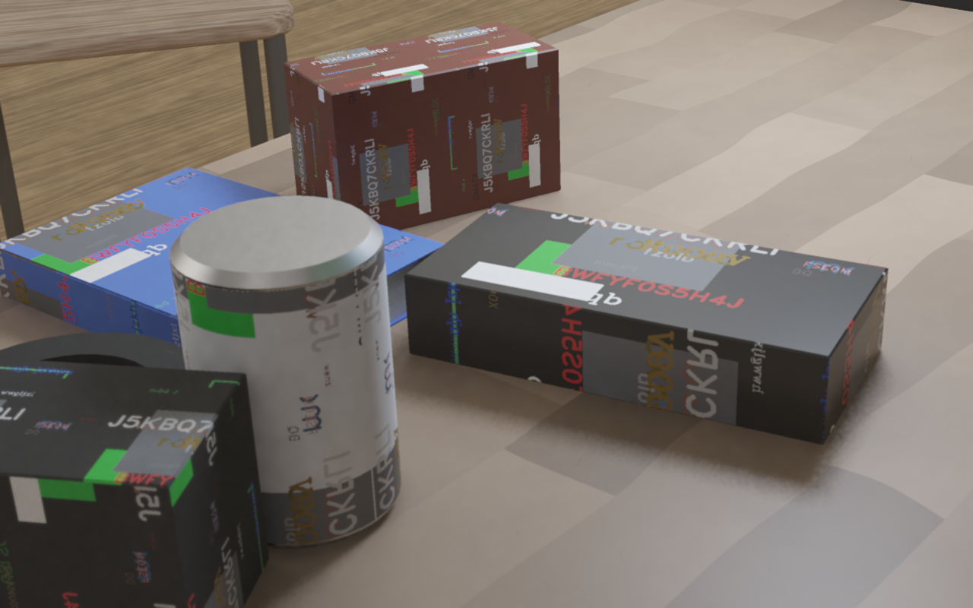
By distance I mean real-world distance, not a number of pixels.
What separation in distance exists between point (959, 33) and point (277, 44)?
0.99 m

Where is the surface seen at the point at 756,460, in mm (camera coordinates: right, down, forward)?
(105, 61, 583)

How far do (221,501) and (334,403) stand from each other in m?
0.05

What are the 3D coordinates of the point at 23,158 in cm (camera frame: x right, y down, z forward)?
(-84.5, -26.5, 275.0)

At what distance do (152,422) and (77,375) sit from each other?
0.04m

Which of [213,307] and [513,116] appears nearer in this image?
[213,307]

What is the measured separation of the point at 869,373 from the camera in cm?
64.1

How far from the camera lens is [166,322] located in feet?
2.17

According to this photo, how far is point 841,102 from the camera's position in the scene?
952 millimetres

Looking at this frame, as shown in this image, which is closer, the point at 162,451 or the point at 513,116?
the point at 162,451

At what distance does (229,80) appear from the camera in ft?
10.25

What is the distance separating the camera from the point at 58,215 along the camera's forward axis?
249.9 cm

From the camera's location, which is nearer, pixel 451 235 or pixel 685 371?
pixel 685 371

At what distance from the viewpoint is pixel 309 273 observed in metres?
0.50

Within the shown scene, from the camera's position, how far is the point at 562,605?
508 mm

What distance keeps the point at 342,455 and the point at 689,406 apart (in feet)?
0.52

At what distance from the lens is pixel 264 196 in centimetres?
77.6
